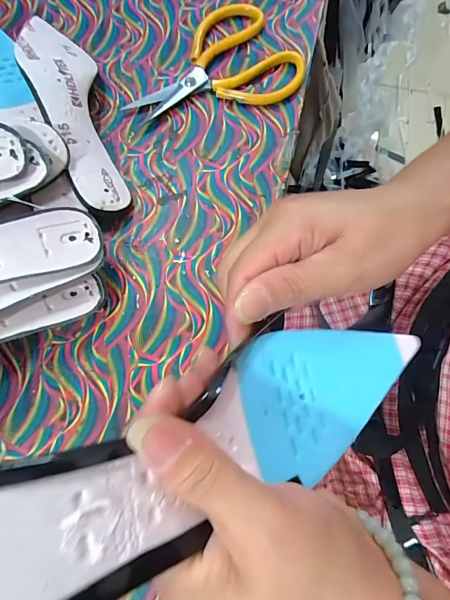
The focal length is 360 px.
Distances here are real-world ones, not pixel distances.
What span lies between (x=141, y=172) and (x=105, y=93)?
110 millimetres

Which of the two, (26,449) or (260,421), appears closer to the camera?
(260,421)

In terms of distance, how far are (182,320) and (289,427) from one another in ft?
0.558

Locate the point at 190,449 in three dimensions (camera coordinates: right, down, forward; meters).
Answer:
(-0.013, 0.055, 0.133)

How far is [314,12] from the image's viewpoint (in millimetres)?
418

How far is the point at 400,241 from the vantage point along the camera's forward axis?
18.8 centimetres

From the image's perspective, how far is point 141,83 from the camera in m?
0.400

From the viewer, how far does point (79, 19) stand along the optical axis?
0.426 meters

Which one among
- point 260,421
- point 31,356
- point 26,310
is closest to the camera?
point 260,421

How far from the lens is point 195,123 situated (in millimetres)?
386

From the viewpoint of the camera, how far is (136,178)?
369 millimetres

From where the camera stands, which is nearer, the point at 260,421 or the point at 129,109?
the point at 260,421

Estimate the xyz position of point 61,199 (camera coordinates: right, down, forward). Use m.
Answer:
(-0.153, -0.094, 0.342)

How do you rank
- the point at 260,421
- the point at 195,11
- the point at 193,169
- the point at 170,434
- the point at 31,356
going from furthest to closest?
the point at 195,11, the point at 193,169, the point at 31,356, the point at 260,421, the point at 170,434

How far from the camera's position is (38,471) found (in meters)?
0.113

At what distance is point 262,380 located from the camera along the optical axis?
7.28 inches

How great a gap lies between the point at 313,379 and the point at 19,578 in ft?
0.474

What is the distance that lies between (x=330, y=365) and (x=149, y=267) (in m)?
0.206

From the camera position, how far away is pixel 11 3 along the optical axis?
43.8 cm

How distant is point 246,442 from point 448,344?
0.718ft

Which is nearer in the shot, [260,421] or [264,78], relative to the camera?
[260,421]

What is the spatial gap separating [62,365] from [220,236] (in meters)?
0.186

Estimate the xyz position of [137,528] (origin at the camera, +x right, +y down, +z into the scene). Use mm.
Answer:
(-30, 79, 125)
